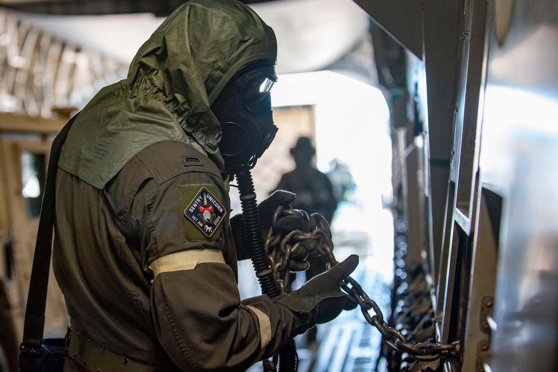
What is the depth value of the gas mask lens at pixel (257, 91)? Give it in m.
approx. 1.54 metres
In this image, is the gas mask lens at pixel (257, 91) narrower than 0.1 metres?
yes
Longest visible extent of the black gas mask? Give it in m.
approx. 0.24 metres
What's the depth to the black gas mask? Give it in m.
approx. 1.55 metres
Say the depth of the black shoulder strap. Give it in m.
approx. 1.59 metres
